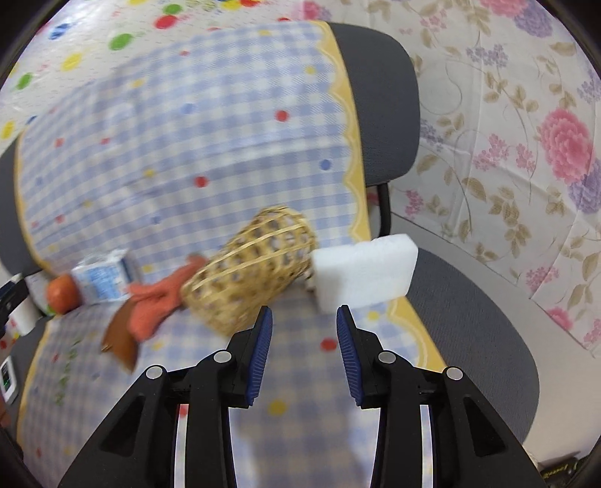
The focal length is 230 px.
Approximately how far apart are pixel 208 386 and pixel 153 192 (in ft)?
0.927

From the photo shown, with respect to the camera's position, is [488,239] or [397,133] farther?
[488,239]

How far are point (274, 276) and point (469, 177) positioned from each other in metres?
0.367

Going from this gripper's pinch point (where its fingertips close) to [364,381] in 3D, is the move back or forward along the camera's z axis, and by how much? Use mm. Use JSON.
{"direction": "back", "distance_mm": 59}

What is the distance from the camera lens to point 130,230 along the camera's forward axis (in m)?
0.259

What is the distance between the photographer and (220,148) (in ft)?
0.811

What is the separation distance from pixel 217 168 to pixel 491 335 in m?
0.371

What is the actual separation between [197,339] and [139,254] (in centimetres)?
17.7

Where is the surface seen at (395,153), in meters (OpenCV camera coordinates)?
(0.132, -0.145, 0.288)

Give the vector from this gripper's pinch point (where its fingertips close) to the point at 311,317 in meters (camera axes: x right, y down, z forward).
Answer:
(0.008, 0.028, 0.107)

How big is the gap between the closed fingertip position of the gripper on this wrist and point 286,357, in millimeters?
90

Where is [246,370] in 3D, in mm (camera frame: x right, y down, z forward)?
(-20, 41, 74)

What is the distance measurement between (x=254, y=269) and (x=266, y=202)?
126 mm

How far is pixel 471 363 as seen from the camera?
6.28 inches

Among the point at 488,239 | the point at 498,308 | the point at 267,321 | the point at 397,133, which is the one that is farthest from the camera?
the point at 488,239

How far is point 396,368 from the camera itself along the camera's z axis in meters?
0.069

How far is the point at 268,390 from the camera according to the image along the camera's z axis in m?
0.169

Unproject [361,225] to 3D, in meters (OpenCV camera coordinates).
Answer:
(0.084, -0.044, 0.321)

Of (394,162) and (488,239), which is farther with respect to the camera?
(488,239)

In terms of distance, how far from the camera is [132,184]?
0.770ft

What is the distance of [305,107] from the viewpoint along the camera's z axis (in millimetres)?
247

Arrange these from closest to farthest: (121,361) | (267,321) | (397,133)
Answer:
1. (267,321)
2. (121,361)
3. (397,133)

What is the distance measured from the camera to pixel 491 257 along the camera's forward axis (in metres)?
0.326

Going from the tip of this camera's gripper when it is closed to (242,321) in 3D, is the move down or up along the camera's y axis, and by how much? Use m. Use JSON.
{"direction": "down", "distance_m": 0.020}

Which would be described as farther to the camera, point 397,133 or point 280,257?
point 397,133

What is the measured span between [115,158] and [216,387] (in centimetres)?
31.7

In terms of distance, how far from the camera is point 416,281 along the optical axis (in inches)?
10.15
